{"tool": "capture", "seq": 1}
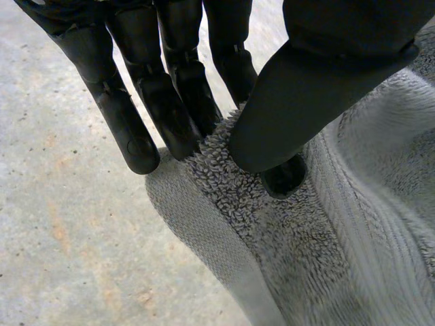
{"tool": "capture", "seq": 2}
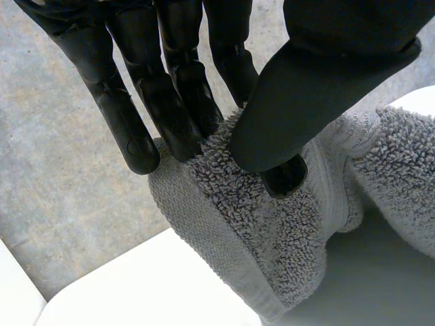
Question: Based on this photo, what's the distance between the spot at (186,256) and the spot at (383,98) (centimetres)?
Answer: ~77.9 cm.

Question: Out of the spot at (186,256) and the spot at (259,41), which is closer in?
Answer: The spot at (186,256).

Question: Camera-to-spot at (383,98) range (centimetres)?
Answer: ~84.1 cm.

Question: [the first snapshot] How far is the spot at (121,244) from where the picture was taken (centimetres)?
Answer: ~51.4 cm.

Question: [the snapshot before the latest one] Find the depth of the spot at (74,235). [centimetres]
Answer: ~50.4 cm.

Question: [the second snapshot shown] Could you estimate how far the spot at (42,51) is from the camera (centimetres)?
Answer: ~54.6 cm.

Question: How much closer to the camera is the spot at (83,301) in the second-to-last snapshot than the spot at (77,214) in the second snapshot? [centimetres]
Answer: 13.1 cm.

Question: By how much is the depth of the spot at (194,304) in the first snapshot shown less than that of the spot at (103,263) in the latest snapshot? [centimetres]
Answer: 12.9 cm.

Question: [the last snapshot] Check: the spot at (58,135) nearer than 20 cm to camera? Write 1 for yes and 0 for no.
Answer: 0

